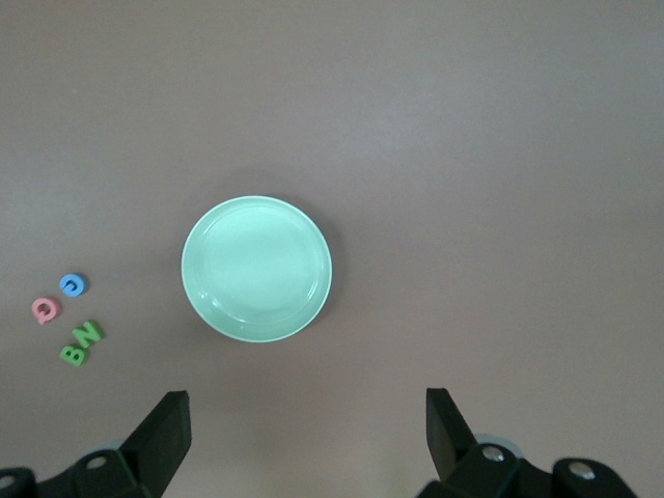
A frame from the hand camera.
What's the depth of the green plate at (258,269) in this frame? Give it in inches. Close to 21.7 in.
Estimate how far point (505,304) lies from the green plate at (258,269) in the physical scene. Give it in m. I get 0.350 m.
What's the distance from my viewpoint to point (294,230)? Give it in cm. Maybe 54.1 cm.
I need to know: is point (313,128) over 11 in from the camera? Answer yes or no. yes
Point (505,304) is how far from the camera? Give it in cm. It's roughly 56.6 cm from the lens.
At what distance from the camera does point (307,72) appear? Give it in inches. Looks like 20.0 in.
